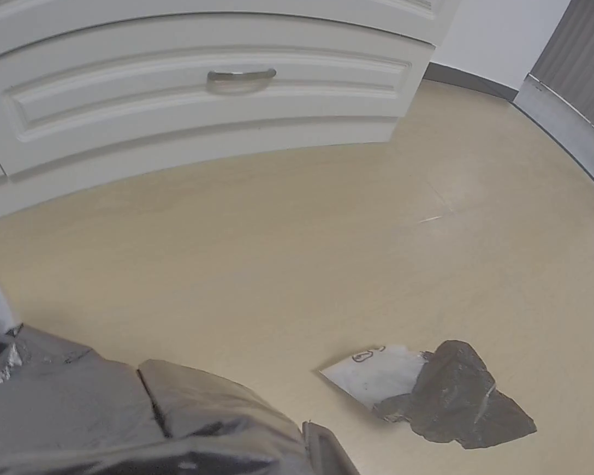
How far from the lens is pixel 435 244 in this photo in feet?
1.65

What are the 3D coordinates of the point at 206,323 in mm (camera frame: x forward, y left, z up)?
(329, 112, -104)

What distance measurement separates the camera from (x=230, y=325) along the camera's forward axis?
1.094 feet

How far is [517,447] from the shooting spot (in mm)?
272

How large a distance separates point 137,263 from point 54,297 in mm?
129

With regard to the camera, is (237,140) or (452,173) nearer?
(237,140)

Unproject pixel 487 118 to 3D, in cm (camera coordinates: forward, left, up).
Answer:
(116.9, -89.6, 59.0)

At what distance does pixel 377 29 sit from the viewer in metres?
0.44

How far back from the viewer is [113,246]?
1.235 feet

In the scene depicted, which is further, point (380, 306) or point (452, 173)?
point (452, 173)

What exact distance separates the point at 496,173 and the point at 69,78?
3.459 ft

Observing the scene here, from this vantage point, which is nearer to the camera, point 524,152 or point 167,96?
point 167,96

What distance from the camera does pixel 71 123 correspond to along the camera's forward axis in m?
0.34

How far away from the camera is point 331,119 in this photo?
0.58 m

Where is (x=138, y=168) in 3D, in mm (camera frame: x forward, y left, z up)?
(466, 279, 130)

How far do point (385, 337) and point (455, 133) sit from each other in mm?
855

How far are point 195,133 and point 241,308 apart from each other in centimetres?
31.5

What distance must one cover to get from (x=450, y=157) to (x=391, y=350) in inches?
26.72

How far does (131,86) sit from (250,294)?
34.4 centimetres

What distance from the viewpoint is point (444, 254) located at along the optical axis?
0.49 metres

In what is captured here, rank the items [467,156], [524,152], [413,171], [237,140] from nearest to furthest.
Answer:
[237,140]
[413,171]
[467,156]
[524,152]

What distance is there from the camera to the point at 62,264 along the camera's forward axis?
0.34 m

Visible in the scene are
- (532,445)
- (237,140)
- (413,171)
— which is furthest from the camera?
(413,171)
